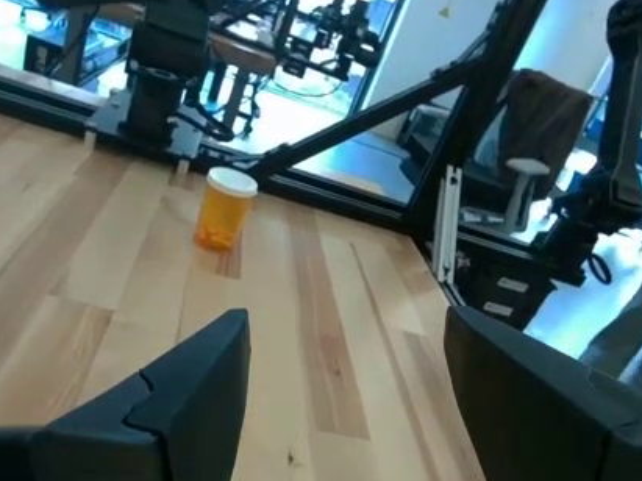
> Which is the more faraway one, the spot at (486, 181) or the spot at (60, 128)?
The spot at (486, 181)
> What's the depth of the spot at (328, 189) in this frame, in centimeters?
67.1 cm
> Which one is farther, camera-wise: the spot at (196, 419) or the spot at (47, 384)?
The spot at (47, 384)
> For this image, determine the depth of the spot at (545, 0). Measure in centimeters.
56.9 cm
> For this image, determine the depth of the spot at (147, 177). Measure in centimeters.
53.8 cm
